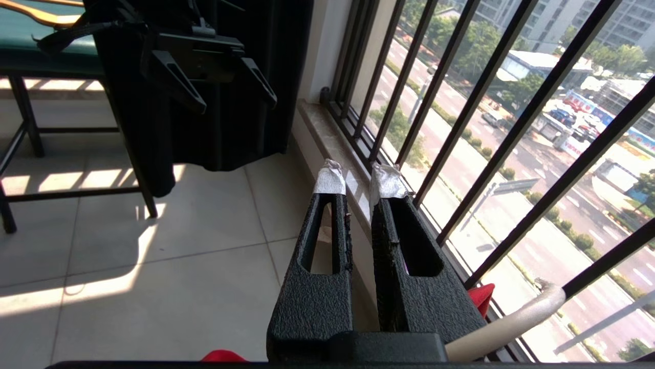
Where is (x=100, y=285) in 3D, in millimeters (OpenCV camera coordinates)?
(-674, 288, 968)

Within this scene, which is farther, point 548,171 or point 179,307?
point 179,307

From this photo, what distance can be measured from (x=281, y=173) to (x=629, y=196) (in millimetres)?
1165

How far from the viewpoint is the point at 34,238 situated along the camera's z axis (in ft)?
3.40

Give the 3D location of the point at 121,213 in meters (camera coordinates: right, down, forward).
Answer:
(-0.730, 0.092, 1.156)

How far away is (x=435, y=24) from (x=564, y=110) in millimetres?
442

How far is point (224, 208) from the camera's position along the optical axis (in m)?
1.25

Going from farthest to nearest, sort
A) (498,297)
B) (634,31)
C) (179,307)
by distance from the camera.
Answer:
(179,307) > (498,297) > (634,31)

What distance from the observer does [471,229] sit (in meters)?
0.80

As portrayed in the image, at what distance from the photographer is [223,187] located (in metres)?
1.33

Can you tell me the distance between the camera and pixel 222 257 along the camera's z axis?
43.48 inches

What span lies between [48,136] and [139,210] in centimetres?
57.9

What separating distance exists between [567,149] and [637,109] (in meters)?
0.12

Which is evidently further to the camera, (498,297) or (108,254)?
(108,254)

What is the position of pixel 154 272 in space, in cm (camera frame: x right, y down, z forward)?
(-54.4, 26.3, 102.5)

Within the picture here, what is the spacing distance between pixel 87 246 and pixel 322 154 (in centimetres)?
85.2

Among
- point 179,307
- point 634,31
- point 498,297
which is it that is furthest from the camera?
point 179,307

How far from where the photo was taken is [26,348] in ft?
2.69

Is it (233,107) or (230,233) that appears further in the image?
(230,233)

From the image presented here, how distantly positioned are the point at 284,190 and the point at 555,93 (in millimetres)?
1008

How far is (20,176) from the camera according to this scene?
3.840 feet

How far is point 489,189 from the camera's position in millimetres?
733

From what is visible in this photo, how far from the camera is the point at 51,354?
2.653ft
